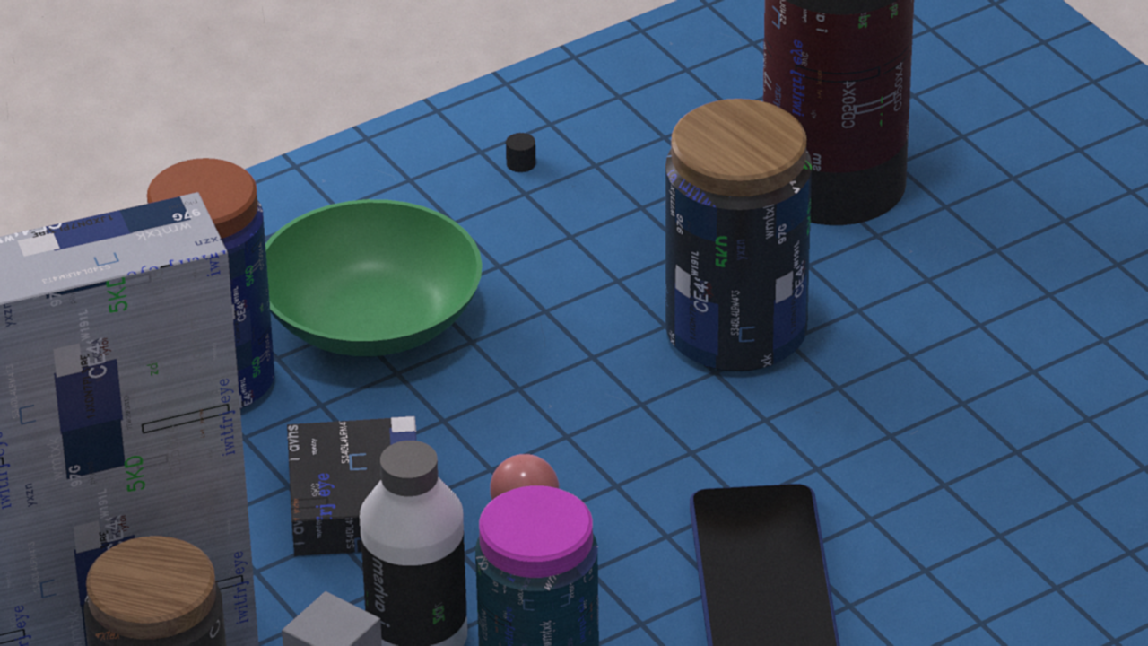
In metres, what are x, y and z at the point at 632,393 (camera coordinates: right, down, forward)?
(0.034, 0.041, 2.581)

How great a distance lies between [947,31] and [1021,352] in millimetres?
320

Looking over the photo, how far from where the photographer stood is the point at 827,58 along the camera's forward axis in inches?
103.23

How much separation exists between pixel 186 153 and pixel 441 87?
9.98 inches

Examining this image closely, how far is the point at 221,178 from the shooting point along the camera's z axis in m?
2.51

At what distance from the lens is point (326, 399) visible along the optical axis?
2.58 metres

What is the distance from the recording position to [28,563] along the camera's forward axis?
2.33m

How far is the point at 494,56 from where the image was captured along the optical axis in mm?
4261

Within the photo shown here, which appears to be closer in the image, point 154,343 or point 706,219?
point 154,343

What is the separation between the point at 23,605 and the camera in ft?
7.69

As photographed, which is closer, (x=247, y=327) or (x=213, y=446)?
(x=213, y=446)

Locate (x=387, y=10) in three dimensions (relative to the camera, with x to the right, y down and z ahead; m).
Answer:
(-0.179, -0.301, 4.321)

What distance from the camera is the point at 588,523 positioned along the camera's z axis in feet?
7.64

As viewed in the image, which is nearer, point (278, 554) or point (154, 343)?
point (154, 343)

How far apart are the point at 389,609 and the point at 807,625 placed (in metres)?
0.23

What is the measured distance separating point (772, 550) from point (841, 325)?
21.0cm

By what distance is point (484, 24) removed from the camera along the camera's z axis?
4301mm

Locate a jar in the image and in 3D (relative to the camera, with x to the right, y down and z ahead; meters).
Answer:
[737, 235], at (0.092, -0.049, 2.524)
